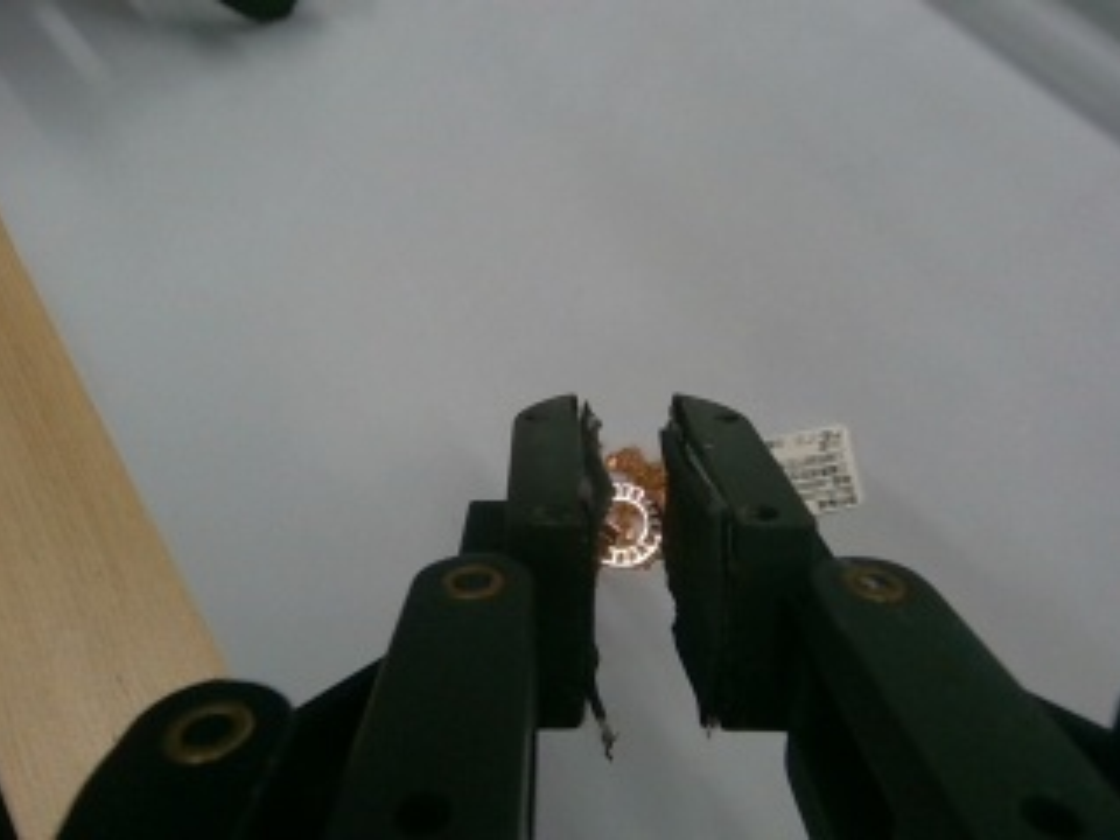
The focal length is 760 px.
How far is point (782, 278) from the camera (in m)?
0.156
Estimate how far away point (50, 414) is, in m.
0.173
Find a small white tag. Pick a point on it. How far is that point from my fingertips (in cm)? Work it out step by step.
Where the fingertips would meet: pixel (622, 463), depth: about 11.2 cm
Small white tag: pixel (820, 467), depth: about 13.9 cm
Forward = object depth - fingertip depth = 13.9 - 11.2 = 2.7 cm
Right of the fingertips: about 3.8 cm
Down from the fingertips: about 0.2 cm
Straight-line distance = sqrt(forward^2 + right^2 + down^2) = sqrt(2.7^2 + 3.8^2 + 0.2^2) = 4.7 cm
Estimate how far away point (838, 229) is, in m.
0.159
